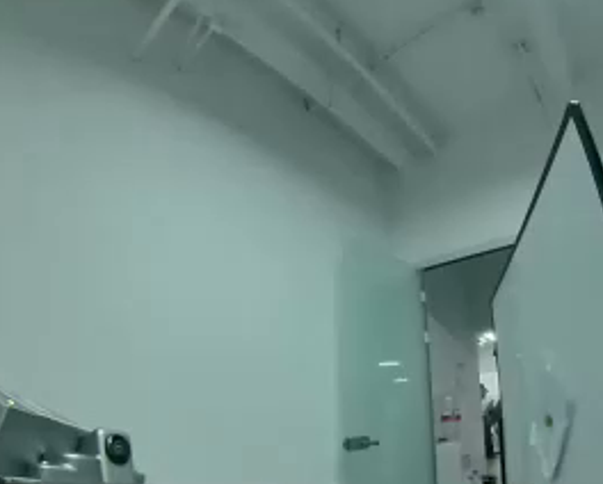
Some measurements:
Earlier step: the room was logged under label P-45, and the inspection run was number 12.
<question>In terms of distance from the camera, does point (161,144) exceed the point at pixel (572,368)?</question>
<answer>Yes</answer>
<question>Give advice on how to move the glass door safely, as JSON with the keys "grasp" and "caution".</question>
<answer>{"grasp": "hold it by the handle", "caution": "swing it slowly and avoid knocking the glass"}</answer>
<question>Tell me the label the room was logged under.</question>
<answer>P-45</answer>
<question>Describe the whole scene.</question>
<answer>The view looks up at a plain pale wall and a ceiling with exposed beams or pipes, all with a greenish tint. An open doorway on the right leads to a brighter area beyond, and a large pale panel with a dark edge stands in front on the far right. Part of a grey mechanical device shows in the lower left.</answer>
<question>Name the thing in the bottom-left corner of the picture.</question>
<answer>It is a grey mechanical device with a round, dark, lens-like part on its front.</answer>
